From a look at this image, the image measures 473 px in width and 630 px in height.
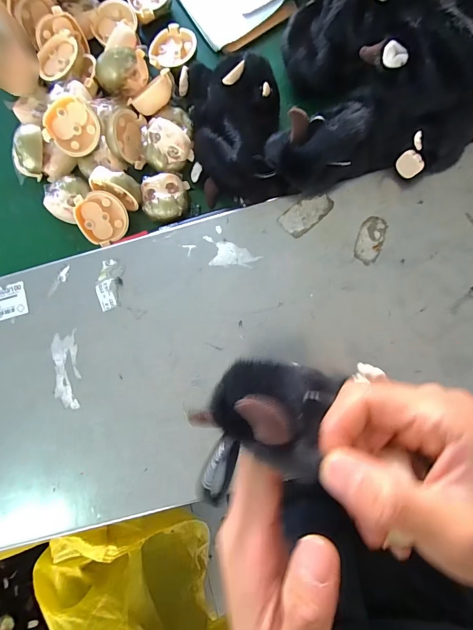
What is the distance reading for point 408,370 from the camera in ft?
0.981

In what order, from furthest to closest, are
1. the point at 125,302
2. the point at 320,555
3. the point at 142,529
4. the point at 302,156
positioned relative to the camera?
the point at 142,529, the point at 125,302, the point at 302,156, the point at 320,555

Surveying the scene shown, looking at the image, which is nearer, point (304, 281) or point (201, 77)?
point (304, 281)

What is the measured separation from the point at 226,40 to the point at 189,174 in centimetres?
14.7

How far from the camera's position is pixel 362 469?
155mm

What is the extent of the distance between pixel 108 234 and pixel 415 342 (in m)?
0.305

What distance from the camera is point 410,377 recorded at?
29.8cm

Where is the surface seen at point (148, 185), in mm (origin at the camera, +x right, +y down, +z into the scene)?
(-86, -126, 344)

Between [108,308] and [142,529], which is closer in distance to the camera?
[108,308]

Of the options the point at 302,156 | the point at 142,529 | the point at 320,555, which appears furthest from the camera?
the point at 142,529

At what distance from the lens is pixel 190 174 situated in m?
0.357

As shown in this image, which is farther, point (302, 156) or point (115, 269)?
point (115, 269)

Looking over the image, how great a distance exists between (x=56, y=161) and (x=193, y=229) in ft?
0.571

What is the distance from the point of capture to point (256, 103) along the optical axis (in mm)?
323

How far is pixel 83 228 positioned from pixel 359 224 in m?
0.260

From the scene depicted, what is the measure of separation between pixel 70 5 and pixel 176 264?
30.8 centimetres

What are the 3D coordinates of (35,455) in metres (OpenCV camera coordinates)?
(-0.178, 0.124, 0.311)

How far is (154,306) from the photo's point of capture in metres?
0.324

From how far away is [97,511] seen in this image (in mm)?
305

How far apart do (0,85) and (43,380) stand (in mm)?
302

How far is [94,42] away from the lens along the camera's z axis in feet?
1.231

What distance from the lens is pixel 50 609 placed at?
1.472 ft

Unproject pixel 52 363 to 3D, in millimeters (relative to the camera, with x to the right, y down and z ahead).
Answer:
(-168, 44, 321)
